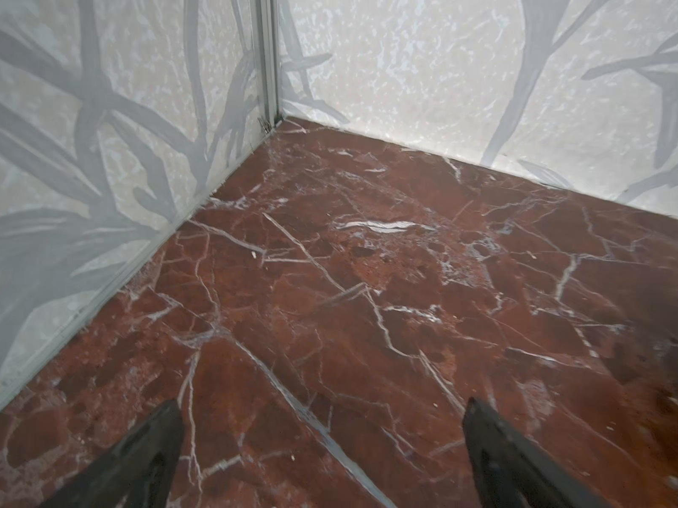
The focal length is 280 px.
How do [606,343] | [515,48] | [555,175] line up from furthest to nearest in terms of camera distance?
[555,175], [515,48], [606,343]

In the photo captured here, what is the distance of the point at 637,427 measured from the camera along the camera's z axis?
0.805ft

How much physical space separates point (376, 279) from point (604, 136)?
397 millimetres

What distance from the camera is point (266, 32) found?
43.8 cm

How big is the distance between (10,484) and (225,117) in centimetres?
43.7

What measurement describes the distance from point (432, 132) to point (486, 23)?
14.5 cm

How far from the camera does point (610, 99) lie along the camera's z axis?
0.40 meters

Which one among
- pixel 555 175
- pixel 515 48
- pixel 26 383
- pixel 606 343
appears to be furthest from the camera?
pixel 555 175

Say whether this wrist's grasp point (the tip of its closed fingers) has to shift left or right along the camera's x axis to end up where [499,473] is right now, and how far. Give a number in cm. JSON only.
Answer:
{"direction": "right", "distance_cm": 4.9}

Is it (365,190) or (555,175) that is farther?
(555,175)

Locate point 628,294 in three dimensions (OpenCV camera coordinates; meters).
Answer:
(0.316, 0.041, 0.332)

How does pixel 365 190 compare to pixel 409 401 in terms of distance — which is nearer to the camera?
pixel 409 401

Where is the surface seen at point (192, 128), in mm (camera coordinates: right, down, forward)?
(-203, -161, 382)

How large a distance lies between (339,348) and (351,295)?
0.177 ft

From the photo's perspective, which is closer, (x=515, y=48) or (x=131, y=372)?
(x=131, y=372)

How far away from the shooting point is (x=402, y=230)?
1.165ft

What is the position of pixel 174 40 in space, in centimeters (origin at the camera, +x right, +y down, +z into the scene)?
(-19.1, -23.2, 31.9)

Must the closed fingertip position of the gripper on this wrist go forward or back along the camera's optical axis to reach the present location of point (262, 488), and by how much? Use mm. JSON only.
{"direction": "forward", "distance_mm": 96}

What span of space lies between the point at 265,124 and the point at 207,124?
0.478 feet

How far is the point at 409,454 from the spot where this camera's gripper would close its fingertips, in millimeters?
158

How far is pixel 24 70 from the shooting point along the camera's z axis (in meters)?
0.20

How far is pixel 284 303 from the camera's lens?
276 millimetres

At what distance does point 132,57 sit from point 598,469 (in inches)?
20.80

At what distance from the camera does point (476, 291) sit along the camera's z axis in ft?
1.02

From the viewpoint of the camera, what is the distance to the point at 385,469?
0.21m

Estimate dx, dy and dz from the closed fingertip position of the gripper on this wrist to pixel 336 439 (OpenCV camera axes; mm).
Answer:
(4, 79, 119)

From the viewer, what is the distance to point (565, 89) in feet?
1.32
